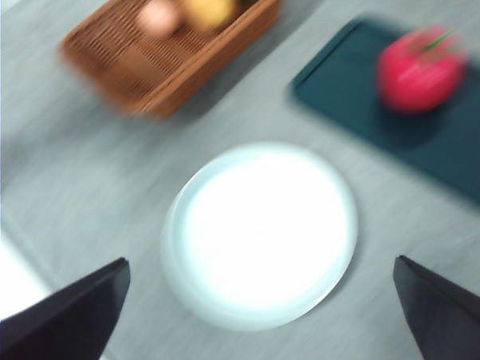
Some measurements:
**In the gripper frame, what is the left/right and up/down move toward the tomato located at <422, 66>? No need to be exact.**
The alignment correction needed for the tomato located at <422, 66> in the end effector's frame is 152 mm to the right and 50 mm up.

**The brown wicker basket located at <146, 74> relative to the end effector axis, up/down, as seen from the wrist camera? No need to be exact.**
Jog 31 mm up.

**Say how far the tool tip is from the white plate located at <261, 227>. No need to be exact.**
245 mm away.

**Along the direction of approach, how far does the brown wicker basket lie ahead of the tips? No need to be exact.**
The brown wicker basket: 402 mm.

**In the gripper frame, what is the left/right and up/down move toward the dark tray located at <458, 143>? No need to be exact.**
You'd move 199 mm to the right and 24 mm down.

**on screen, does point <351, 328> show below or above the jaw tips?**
Point <351, 328> appears below the jaw tips in the photo.

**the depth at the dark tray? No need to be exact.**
Around 367 mm.

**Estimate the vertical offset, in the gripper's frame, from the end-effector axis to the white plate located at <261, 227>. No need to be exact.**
It's 104 mm down in the gripper's frame.

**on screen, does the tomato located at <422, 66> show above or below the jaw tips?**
The tomato located at <422, 66> appears above the jaw tips in the image.

